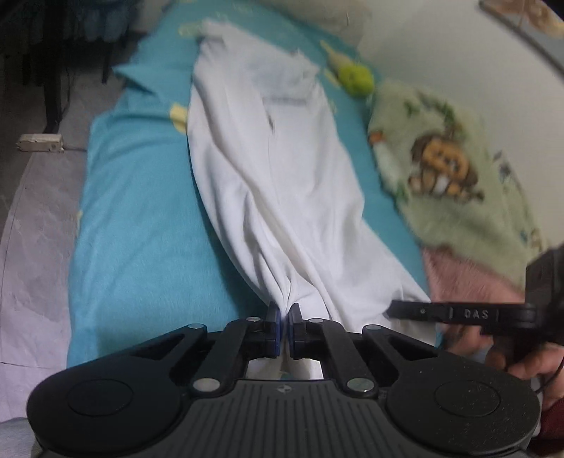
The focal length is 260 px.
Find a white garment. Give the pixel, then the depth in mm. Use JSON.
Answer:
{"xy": [269, 168], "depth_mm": 297}

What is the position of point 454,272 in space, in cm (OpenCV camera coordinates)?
(32.1, 5.0, 41.8)

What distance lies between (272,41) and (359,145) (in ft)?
1.395

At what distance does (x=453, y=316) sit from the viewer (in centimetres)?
18.8

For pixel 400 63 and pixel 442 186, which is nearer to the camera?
pixel 442 186

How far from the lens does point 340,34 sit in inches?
34.33

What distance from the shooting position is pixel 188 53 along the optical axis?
367 millimetres

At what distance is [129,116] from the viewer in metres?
0.263

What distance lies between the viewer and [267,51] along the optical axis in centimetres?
41.8

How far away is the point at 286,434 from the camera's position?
1.73 inches

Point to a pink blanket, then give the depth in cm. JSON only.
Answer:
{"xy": [468, 278], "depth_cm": 39.9}

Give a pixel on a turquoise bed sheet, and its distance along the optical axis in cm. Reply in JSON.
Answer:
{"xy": [140, 218], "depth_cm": 22.2}

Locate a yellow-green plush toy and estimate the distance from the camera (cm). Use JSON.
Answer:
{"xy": [356, 79], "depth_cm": 65.2}

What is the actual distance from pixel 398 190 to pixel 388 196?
0.024 m

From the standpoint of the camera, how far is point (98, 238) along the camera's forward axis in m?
0.203

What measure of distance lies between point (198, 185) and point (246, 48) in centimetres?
33.8

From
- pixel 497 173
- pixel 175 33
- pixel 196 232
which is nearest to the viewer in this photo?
pixel 196 232

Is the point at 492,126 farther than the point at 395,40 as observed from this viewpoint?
No

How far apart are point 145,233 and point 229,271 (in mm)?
88

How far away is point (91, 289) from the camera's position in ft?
0.595

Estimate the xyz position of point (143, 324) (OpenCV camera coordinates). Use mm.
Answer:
(-114, 63, 185)
